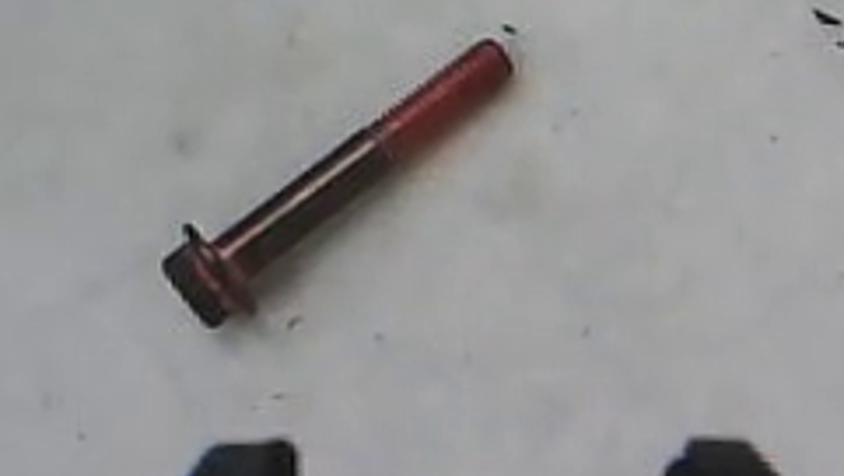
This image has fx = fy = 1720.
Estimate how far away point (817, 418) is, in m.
0.304
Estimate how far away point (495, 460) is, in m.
0.307
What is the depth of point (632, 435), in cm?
30.6
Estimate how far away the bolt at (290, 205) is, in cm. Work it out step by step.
True size ~ 7.2 cm
Edge pixels: (186, 298), (469, 47)
Apparent size = sqrt((469 - 186)**2 + (298 - 47)**2) = 378 px
Depth = focal length * true size / apparent size = 1720 * 7.2 / 378 = 32.8 cm
